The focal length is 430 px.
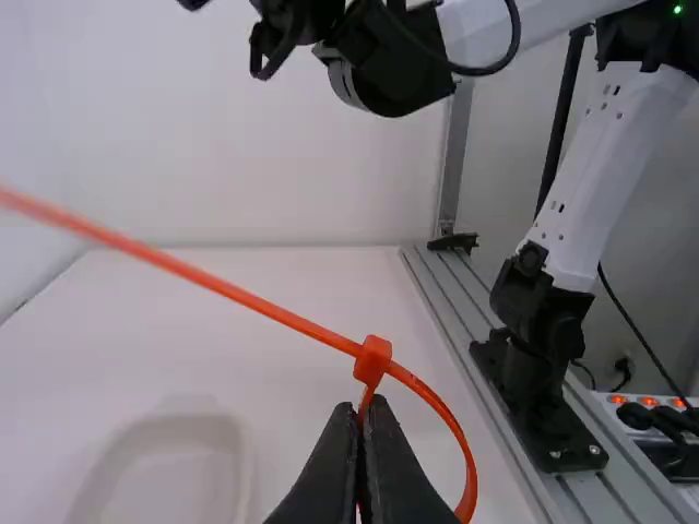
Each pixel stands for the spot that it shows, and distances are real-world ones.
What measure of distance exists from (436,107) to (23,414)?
836 mm

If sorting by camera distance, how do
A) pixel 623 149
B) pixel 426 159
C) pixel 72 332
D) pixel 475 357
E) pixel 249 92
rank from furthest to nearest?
pixel 426 159 → pixel 249 92 → pixel 72 332 → pixel 475 357 → pixel 623 149

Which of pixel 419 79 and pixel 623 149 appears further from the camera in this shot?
pixel 623 149

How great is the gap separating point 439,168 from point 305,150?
0.955ft

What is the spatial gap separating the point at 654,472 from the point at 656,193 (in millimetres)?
846

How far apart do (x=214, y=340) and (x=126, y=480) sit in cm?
24.2

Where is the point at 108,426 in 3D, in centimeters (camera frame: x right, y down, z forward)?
(-27.6, 17.7, 46.6)

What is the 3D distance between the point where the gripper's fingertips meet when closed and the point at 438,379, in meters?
0.495

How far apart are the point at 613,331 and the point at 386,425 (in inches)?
53.01

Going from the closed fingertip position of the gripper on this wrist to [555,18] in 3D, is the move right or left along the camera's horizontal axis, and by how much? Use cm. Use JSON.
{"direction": "right", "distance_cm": 13.7}

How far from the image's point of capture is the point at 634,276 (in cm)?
111.2

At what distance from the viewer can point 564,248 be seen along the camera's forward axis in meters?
0.383

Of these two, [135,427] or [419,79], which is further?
[135,427]

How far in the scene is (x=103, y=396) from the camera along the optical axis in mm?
507

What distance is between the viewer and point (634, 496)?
0.378 m

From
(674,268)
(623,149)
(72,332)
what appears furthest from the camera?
(674,268)

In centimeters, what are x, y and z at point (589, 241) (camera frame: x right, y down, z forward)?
(20.9, -2.2, 38.5)

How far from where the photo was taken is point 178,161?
0.878 m

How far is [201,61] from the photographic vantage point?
809 millimetres

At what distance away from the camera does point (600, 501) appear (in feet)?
1.226

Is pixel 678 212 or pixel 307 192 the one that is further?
pixel 678 212

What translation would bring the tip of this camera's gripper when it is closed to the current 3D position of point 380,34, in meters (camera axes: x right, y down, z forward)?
(0.012, -0.171, 0.154)

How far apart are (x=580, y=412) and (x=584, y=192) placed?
25.7cm

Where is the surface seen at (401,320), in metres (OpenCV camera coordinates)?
(0.069, 0.089, 0.698)

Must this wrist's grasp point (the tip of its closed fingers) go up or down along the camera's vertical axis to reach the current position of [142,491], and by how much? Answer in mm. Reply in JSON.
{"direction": "down", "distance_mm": 176}

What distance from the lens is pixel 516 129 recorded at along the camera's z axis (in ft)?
2.962

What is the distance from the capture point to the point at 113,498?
1.261 ft
